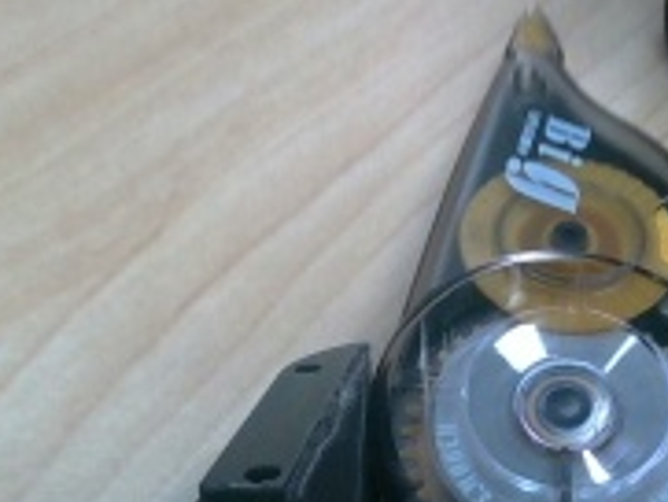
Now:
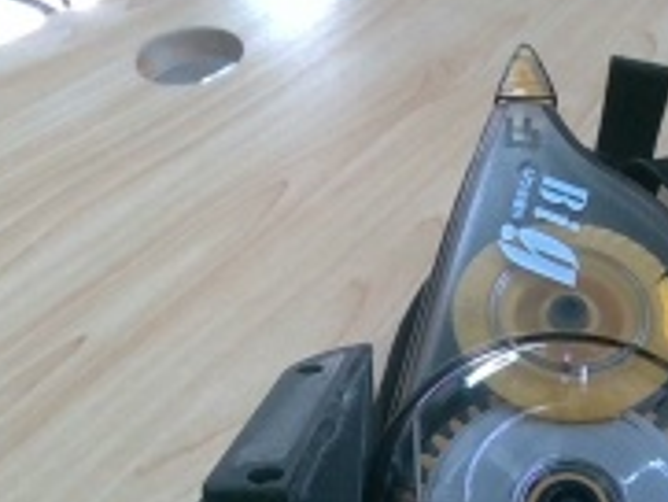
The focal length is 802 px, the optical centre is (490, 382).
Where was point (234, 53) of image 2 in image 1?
out of view
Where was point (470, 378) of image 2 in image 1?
moved
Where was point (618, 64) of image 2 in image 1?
out of view
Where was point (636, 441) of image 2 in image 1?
moved
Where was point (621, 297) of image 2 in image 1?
moved
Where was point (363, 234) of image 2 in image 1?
out of view
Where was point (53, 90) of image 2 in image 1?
out of view
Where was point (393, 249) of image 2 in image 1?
out of view
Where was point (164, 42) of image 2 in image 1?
out of view
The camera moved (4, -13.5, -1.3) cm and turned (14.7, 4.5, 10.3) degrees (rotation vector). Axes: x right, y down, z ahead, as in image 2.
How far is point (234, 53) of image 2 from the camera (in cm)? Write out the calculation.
Match in image 1: out of view, so can't triangulate
Depth by eye ≈ 37.1 cm
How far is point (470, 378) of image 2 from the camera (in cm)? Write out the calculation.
Match in image 1: it moved, so can't triangulate
Depth by eye ≈ 9.4 cm
